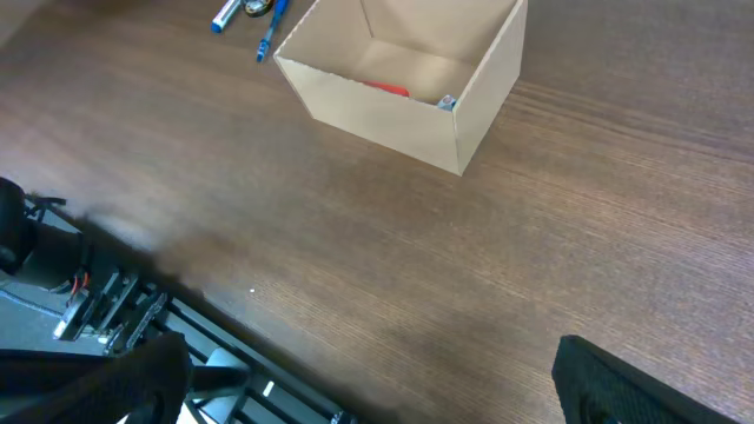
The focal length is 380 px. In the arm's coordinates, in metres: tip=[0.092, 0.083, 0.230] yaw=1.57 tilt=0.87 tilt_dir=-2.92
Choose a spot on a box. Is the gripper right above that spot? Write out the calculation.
Box: pixel (438, 47)
Where the gripper would land: (448, 369)
Error right in the picture ≈ 0.013 m (measured in the arm's xy plane; from this camera angle, the point appears left of the landing spot)
Error up in the picture ≈ 0.338 m
Picture right, in the arm's axes = (cos(yaw), sin(yaw)) = (cos(1.57), sin(1.57)) = (0.001, 1.000)
Picture up, in the arm's axes = (-sin(yaw), cos(yaw)) = (-1.000, 0.001)
Move = error right × picture right + error up × picture up = 0.013 × (0.001, 1.000) + 0.338 × (-1.000, 0.001) = (-0.338, 0.013) m
Target = tip + move = (0.092, 0.083) + (-0.338, 0.013) = (-0.246, 0.096) m
Distance to move = √((-0.338)² + 0.013²) = 0.338 m
Lined up (within 0.02 m)? 0.338 ≥ 0.02, so no
